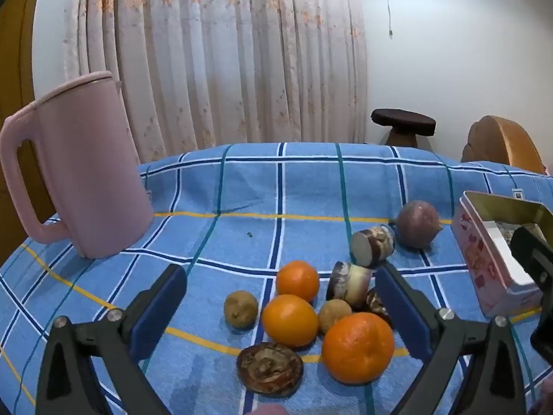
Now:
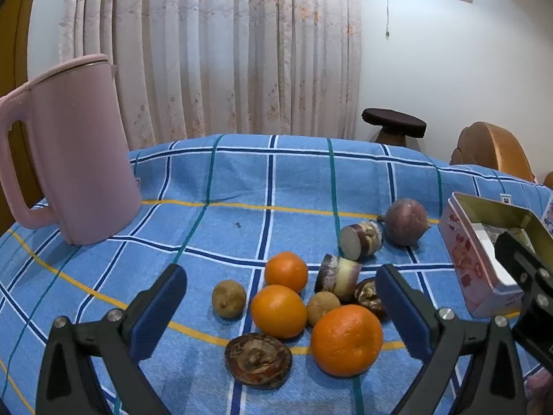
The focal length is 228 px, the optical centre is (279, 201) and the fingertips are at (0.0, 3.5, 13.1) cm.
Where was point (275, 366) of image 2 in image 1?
[286, 375]
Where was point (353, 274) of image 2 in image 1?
[364, 281]
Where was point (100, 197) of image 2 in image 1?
[112, 212]
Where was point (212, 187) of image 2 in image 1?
[223, 198]
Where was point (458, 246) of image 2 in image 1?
[471, 246]
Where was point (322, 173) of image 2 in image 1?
[332, 179]
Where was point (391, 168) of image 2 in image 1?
[401, 170]
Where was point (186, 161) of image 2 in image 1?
[196, 172]
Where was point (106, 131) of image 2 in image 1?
[115, 147]
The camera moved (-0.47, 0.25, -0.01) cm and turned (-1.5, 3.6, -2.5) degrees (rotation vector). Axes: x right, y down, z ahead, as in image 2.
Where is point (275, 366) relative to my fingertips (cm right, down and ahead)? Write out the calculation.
Same point in image 1: (286, 375)
Lens distortion: too large to triangulate
Depth ≈ 10.8 cm
Right of the camera ≈ -0.3 cm
Down from the camera ≈ 9.7 cm
Offset = (right, down, depth) - fingertips = (-0.3, 9.7, 10.8) - (0.0, 3.5, 13.1) = (-0.3, 6.2, -2.3) cm
Between the fingers? no
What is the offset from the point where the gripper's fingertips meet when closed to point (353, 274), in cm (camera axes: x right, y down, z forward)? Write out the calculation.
Same point in image 1: (364, 281)
Lens distortion: too large to triangulate
Depth ≈ 15.7 cm
Right of the camera ≈ 5.5 cm
Down from the camera ≈ 5.5 cm
Offset = (right, down, depth) - fingertips = (5.5, 5.5, 15.7) - (0.0, 3.5, 13.1) = (5.5, 2.0, 2.6) cm
Between the fingers? no
